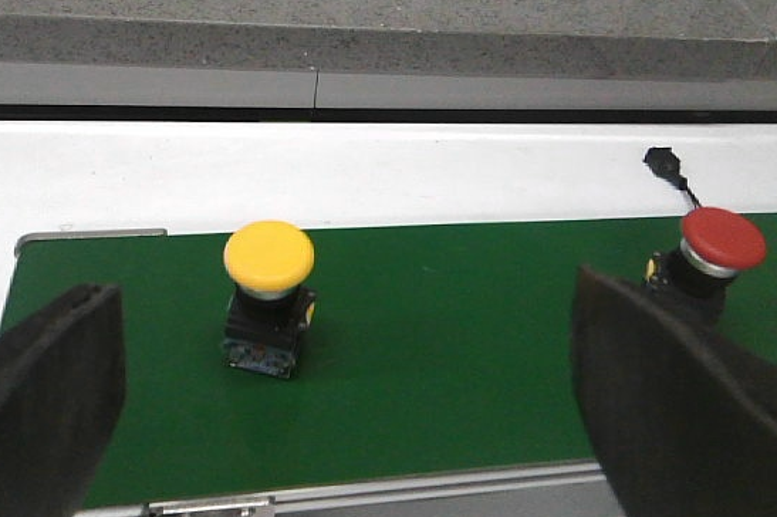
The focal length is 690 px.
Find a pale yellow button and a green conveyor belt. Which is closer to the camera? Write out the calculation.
Pale yellow button: pixel (267, 253), depth ≈ 29.0 cm
Green conveyor belt: pixel (435, 367), depth ≈ 34.7 cm
Depths: 29.0 < 34.7
Closer: pale yellow button
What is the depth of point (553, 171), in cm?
57.2
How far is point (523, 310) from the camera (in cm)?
37.8
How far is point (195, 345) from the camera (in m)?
0.34
